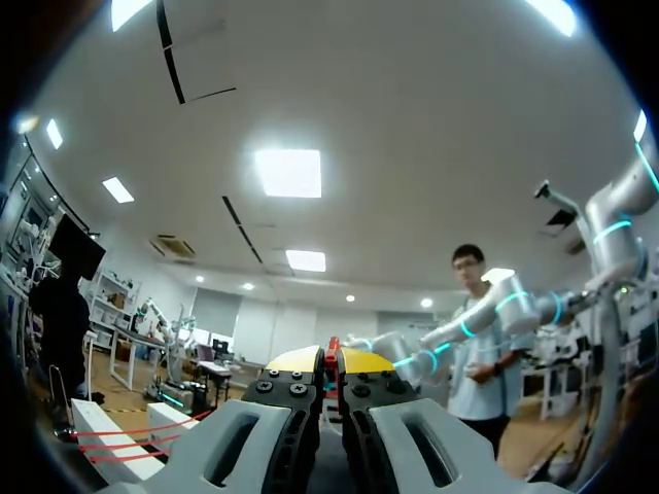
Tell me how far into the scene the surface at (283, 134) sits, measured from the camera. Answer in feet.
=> Around 5.2 ft.
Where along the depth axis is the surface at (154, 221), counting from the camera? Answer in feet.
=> Around 9.0 ft.
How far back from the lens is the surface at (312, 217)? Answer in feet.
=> Around 8.4 ft.
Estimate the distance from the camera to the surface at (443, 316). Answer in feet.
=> Around 17.4 ft.
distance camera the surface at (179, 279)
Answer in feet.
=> Around 16.3 ft.
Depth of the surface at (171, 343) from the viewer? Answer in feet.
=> Around 6.7 ft.
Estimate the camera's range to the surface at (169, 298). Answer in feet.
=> Around 14.9 ft.
